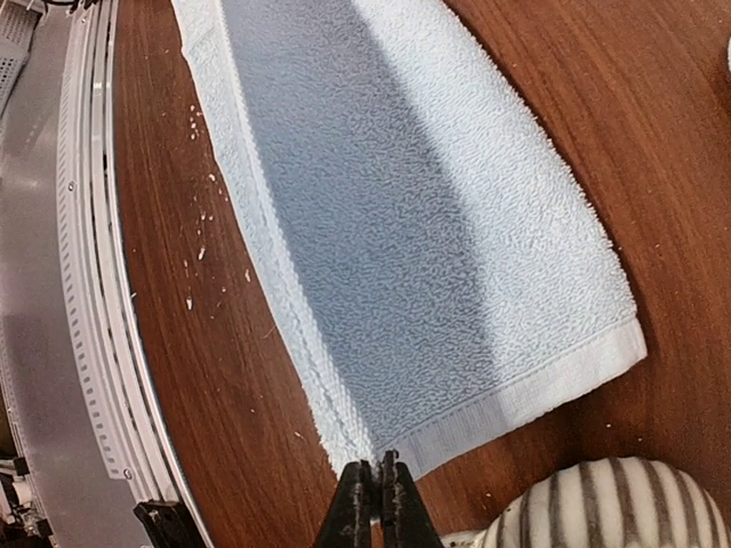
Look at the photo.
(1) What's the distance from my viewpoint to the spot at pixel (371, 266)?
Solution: About 6.0 inches.
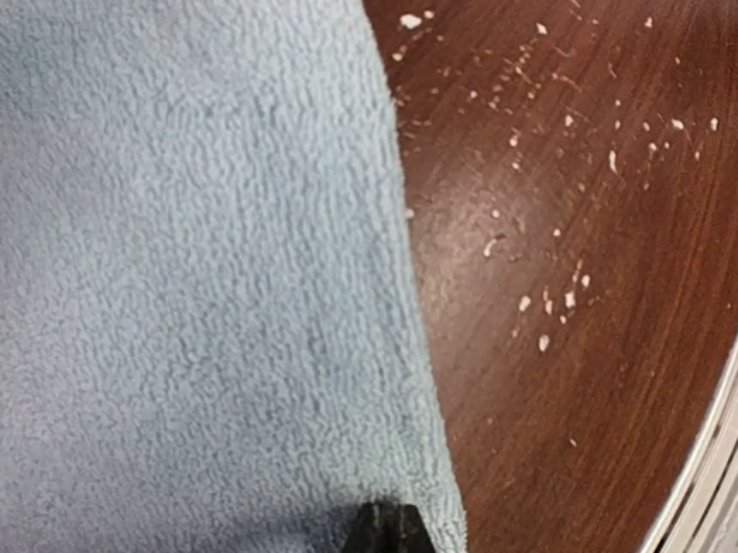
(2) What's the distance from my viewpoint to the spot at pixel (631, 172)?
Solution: About 5.3 inches.
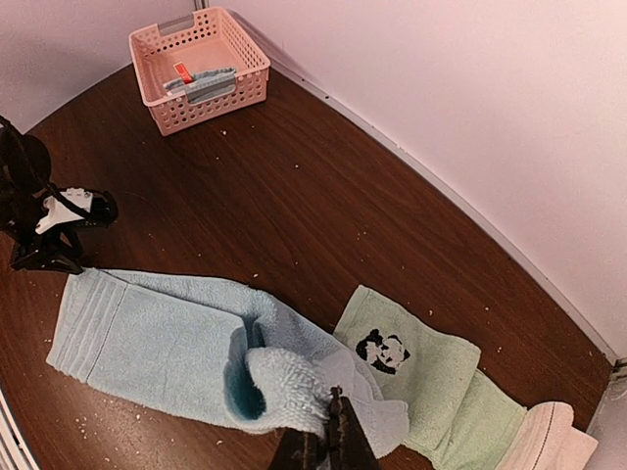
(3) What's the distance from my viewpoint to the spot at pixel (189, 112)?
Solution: About 18.9 inches.
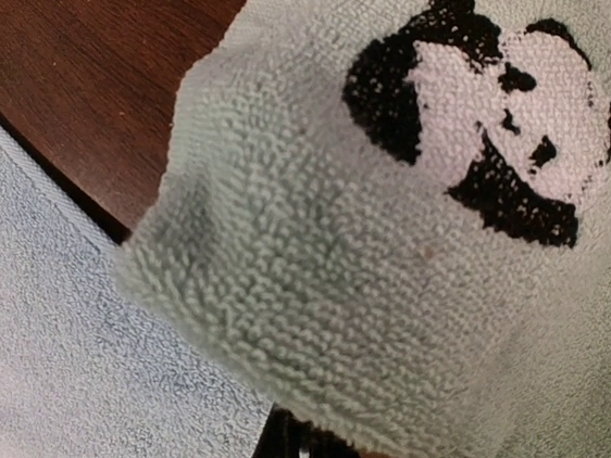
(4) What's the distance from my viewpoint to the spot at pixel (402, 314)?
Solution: About 1.8 inches.
